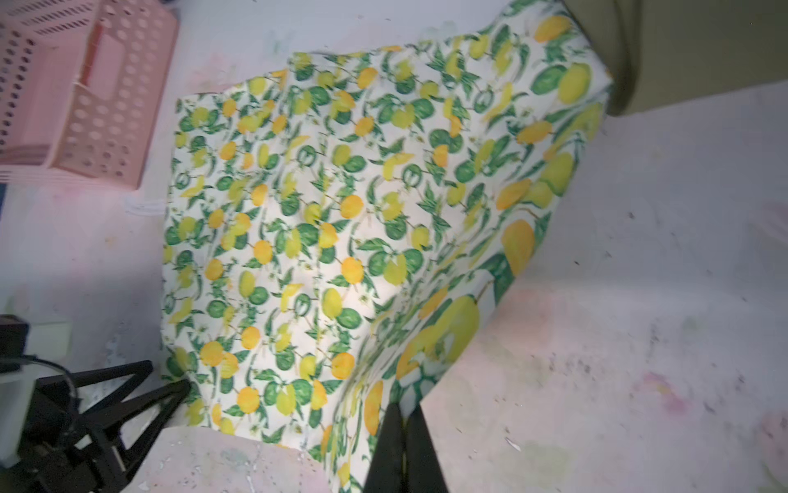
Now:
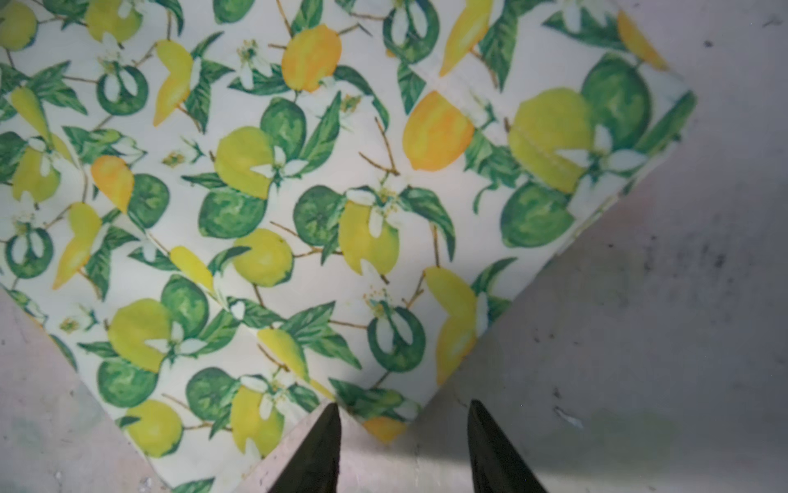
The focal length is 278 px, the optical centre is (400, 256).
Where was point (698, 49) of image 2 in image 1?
[571, 264]
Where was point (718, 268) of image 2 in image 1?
[587, 372]
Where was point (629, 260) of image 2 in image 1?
[542, 364]
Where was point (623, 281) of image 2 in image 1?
[539, 374]
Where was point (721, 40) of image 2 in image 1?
[582, 261]
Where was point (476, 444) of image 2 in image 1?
on the gripper
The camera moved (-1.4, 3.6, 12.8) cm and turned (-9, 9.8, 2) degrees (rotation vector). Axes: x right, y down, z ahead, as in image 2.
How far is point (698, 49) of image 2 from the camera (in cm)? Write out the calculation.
Same point in image 1: (571, 264)
Lens distortion: small, but non-square pixels can throw off triangulation
Estimated depth ≈ 9.8 cm
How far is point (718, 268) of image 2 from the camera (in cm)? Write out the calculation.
Same point in image 1: (587, 372)
Lens distortion: small, but non-square pixels can throw off triangulation
Estimated depth ≈ 9.7 cm
